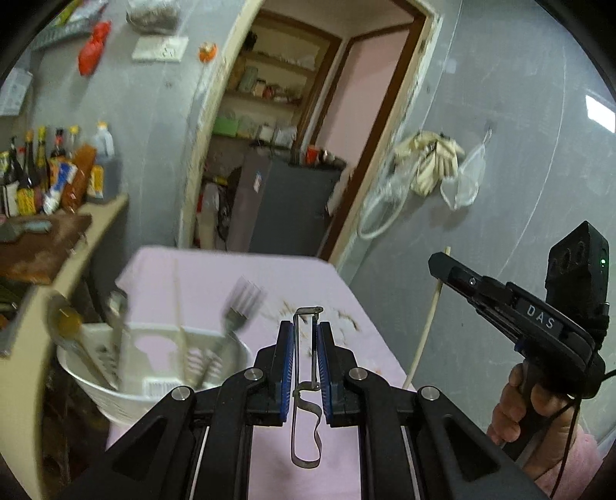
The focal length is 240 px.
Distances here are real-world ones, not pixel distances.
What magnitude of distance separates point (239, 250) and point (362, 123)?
3.736 ft

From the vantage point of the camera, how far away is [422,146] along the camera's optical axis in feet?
2.440

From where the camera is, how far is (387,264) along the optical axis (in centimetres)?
102.8

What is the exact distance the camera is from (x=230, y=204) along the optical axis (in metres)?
1.719

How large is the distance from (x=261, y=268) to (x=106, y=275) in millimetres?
731

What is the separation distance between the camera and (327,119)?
5.295 feet

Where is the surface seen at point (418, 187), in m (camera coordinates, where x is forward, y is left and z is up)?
(0.786, -0.429, 0.303)

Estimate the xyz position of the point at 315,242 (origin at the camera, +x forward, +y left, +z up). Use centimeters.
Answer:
(153.3, -6.9, 16.5)

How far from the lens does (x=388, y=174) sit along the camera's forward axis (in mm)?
933

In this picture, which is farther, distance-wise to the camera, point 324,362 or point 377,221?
point 377,221

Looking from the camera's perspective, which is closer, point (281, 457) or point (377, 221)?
point (281, 457)

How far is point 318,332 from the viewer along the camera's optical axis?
0.374 feet

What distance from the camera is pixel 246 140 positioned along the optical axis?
1750 mm

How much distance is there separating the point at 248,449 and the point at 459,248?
0.876 m

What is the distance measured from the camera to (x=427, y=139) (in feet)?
2.369

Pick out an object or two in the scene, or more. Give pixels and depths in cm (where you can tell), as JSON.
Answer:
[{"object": "white utensil basket", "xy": [154, 365]}, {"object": "fork", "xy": [231, 319], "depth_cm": 21.0}, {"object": "open doorway", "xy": [308, 115], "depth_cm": 172.3}, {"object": "pink-covered table", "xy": [216, 277], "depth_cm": 45.8}, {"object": "thin metal peeler", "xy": [306, 385]}]

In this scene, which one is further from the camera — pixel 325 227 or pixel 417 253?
pixel 325 227

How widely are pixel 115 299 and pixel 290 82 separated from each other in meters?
2.214
